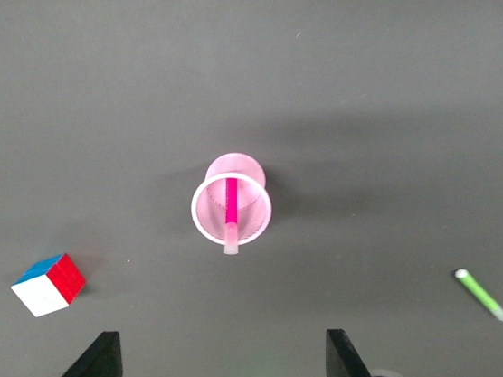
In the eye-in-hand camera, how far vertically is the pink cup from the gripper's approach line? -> 0.040m up relative to the gripper axis.
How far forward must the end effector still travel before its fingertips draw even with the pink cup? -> The pink cup: 0.284m.
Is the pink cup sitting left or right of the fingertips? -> For the pink cup, it's left.
